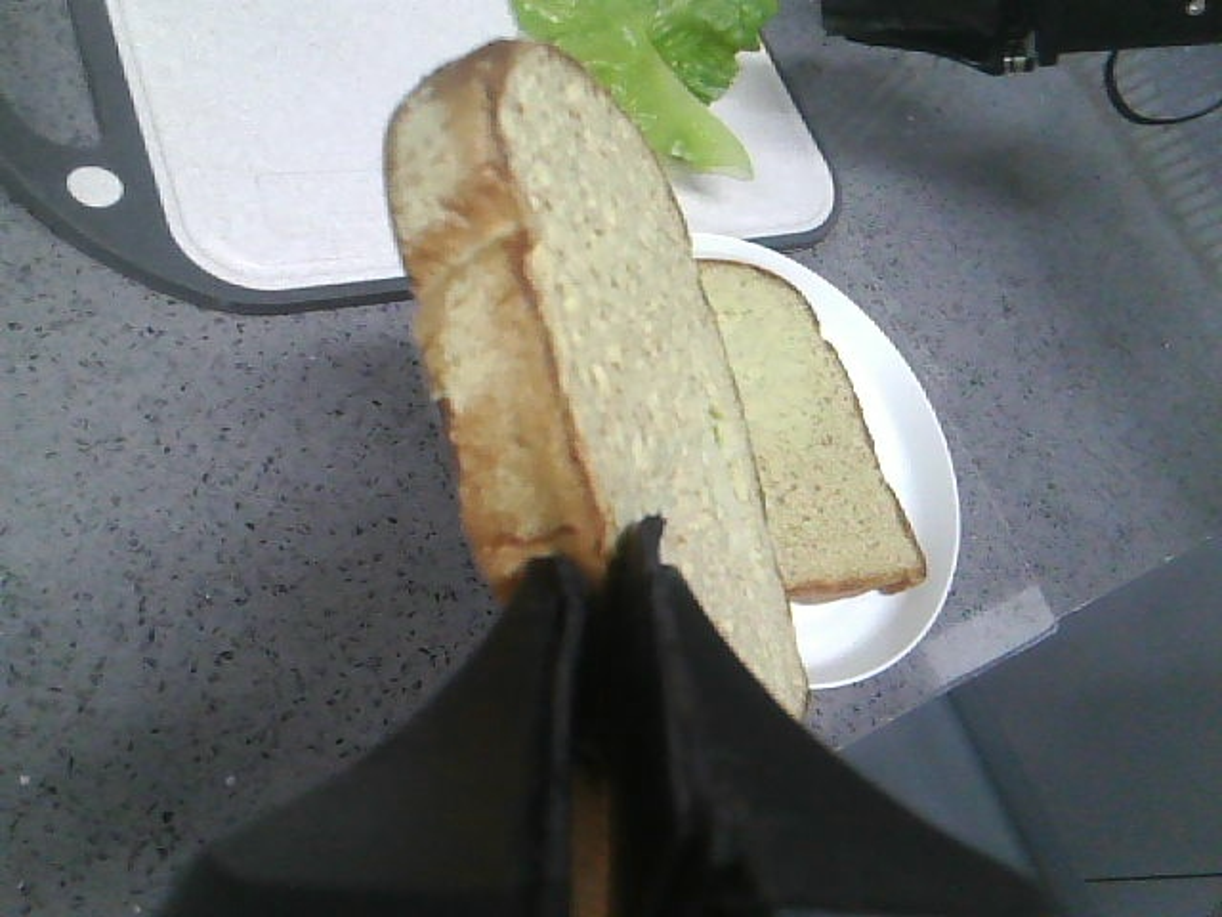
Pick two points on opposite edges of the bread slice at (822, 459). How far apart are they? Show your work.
Real span ≈ 13.4 cm
Edge pixels: (769, 273), (860, 591)
Apparent span = √((860 − 769)² + (591 − 273)²) = 331 px
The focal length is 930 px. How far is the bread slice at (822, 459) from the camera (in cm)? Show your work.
Depth = focal length × real span ÷ apparent span = 930 × 13.4 ÷ 331 = 37.6 cm
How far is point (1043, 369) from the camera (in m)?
0.479
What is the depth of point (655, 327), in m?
0.154
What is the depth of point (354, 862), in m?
0.053
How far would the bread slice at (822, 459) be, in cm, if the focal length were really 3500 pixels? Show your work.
Depth = focal length × real span ÷ apparent span = 3500 × 13.4 ÷ 331 = 141.7 cm
